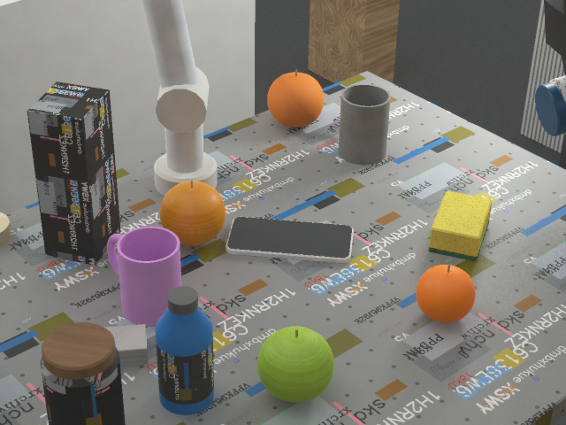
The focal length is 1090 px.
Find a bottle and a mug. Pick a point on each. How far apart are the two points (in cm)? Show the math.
Bottle: at (185, 354), depth ~ 108.2 cm
Mug: at (145, 276), depth ~ 120.4 cm
Difference across the image ~ 8.9 cm
Depth difference = 120.4 - 108.2 = 12.2 cm
Distance = sqrt(difference across the image**2 + depth difference**2) = sqrt(8.9**2 + 12.2**2) = 15.1 cm
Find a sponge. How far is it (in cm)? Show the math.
Location: (460, 226)
Opposite edges: (434, 220), (485, 230)
Span in pixels = sqrt((485 - 434)**2 + (230 - 220)**2) = 52 px
Physical span ~ 6.4 cm
Depth = focal length * physical span / span in pixels = 1090 * 6.4 / 52 = 134.2 cm
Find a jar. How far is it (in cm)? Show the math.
Location: (82, 376)
Opposite edges: (42, 378), (121, 371)
Span in pixels = sqrt((121 - 42)**2 + (378 - 371)**2) = 79 px
Physical span ~ 7.1 cm
Depth = focal length * physical span / span in pixels = 1090 * 7.1 / 79 = 98.0 cm
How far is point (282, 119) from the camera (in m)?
1.602
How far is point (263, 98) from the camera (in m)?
3.117
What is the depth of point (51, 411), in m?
1.017
